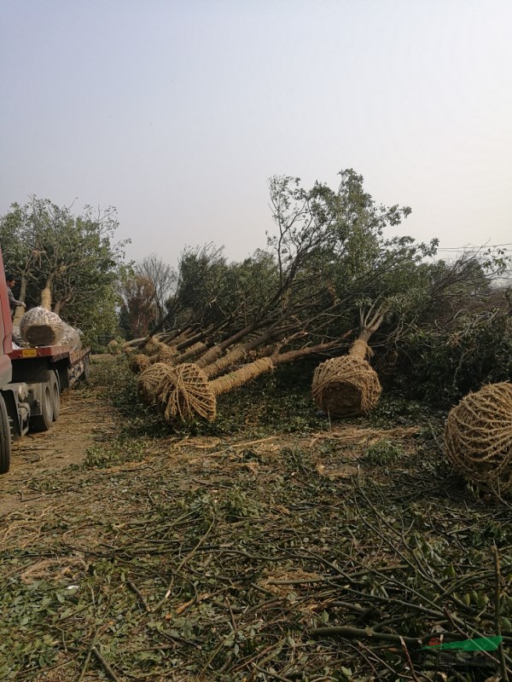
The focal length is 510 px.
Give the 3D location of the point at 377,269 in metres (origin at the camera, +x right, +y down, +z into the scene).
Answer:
(2.69, -1.57, 11.35)

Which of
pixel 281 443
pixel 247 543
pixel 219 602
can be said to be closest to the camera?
pixel 219 602

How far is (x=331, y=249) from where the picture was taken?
11430mm

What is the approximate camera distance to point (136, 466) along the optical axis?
619cm

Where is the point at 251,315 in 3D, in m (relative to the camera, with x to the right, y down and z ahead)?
(-0.12, -0.67, 13.63)

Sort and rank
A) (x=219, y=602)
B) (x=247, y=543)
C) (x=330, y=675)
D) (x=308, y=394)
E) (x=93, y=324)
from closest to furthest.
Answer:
(x=330, y=675) → (x=219, y=602) → (x=247, y=543) → (x=308, y=394) → (x=93, y=324)

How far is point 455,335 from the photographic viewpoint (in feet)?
29.4

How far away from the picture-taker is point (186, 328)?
16516 millimetres

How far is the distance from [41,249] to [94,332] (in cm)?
293

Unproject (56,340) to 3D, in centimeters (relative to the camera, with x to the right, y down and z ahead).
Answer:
(-351, -1, 904)

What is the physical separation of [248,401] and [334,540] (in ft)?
20.3

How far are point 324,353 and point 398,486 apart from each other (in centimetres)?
610

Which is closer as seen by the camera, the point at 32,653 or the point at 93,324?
the point at 32,653

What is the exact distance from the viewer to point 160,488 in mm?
5281

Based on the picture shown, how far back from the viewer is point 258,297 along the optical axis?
1327cm

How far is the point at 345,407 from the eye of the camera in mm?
8469

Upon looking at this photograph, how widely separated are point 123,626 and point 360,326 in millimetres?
8835

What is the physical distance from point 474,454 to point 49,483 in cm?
440

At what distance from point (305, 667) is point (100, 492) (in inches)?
132

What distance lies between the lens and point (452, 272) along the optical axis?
11.7m

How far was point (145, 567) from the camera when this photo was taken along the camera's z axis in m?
3.60

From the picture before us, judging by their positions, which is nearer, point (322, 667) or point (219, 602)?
point (322, 667)

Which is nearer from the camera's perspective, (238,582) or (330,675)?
(330,675)
